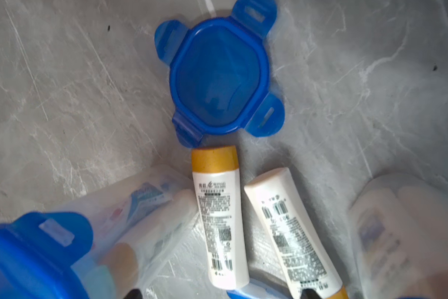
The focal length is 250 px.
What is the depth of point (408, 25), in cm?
16.5
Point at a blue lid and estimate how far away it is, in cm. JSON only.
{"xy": [215, 56], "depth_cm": 20.1}
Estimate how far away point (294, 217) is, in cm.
18.9
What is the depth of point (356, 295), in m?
0.21
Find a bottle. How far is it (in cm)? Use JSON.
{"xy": [215, 161], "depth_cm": 20.4}
